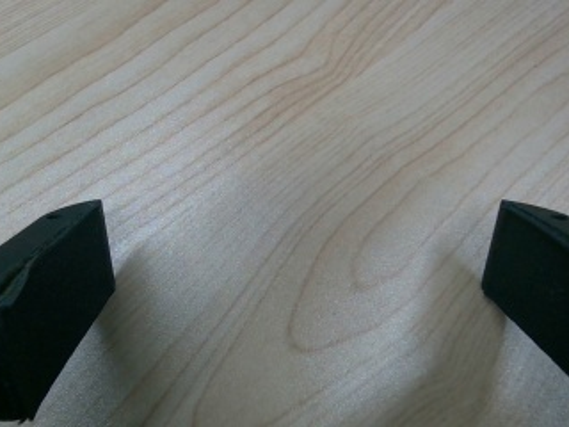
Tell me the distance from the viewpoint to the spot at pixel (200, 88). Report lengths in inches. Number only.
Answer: 5.3
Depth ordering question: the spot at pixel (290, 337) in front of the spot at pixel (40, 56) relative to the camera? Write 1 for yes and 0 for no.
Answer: 1
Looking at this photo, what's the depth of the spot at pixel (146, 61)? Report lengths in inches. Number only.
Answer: 5.4
